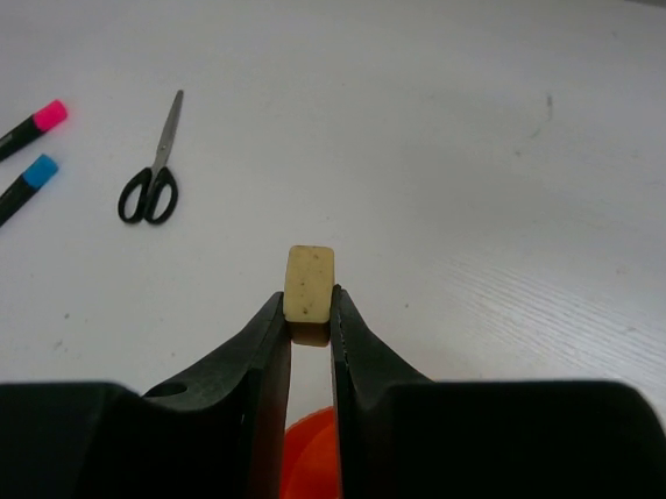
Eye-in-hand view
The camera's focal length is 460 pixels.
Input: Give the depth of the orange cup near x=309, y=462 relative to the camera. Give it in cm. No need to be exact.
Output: 28 cm.
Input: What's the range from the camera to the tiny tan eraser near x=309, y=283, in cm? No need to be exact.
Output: 13 cm.
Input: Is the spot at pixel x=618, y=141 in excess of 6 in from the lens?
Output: Yes.
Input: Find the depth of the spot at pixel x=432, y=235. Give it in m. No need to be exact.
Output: 0.37 m.
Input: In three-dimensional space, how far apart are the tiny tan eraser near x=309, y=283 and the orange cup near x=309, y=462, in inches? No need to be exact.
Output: 8 in.
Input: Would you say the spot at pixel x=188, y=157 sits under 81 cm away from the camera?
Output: Yes.
